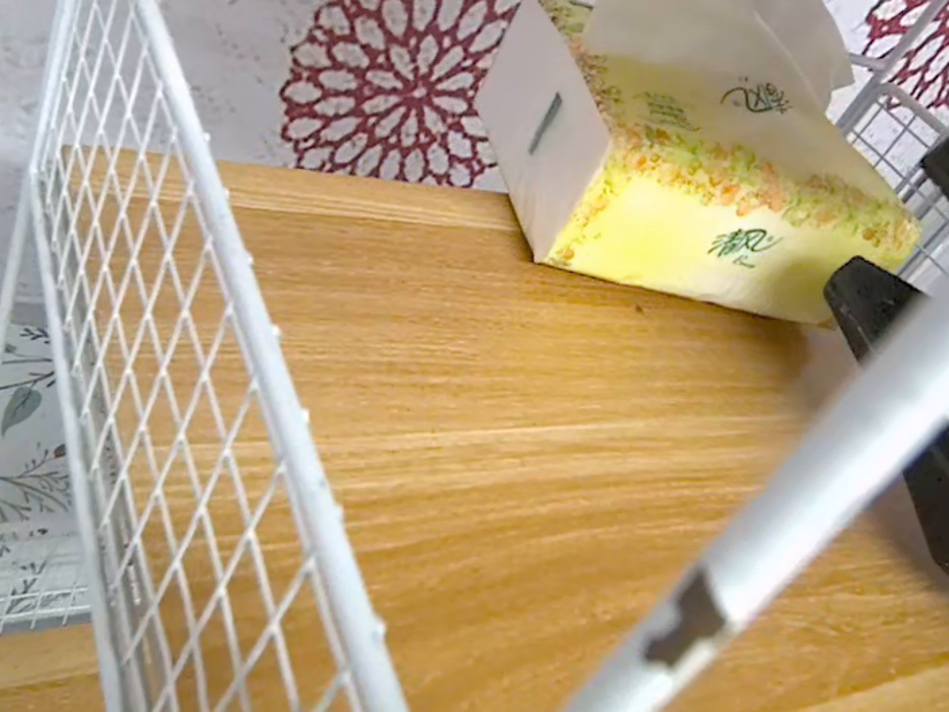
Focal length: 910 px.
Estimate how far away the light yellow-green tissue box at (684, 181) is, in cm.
26.4
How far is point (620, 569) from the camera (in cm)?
18.6
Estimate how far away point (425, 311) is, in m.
0.226
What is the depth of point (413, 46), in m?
0.521
